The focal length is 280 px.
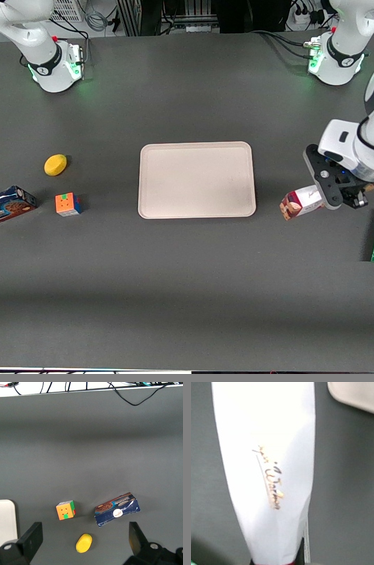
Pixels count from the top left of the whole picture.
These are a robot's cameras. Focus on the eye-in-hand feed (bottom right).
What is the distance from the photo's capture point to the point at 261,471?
0.11m

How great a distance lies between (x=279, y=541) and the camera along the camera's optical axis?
114 mm

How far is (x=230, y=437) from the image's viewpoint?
0.11 meters

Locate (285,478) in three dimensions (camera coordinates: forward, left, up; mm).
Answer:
(110, -1, -2)

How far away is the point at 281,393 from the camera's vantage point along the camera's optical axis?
10.5cm

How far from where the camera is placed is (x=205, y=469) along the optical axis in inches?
18.78

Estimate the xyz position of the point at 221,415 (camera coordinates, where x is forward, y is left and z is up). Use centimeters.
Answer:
(10.8, 2.4, 2.3)

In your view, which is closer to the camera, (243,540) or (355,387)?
(355,387)

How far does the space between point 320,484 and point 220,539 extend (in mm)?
203

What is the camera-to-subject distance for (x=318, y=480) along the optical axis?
1.557ft

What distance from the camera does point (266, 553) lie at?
11.6 centimetres

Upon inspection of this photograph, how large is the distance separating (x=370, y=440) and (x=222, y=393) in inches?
15.30

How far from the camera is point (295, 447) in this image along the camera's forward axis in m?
0.11

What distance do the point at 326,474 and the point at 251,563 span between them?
35.3cm

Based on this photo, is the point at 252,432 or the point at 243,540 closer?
the point at 252,432

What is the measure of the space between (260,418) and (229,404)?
0.01m

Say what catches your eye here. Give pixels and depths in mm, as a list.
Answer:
- red cookie box (265,448): 108 mm

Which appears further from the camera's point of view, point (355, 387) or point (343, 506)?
point (343, 506)
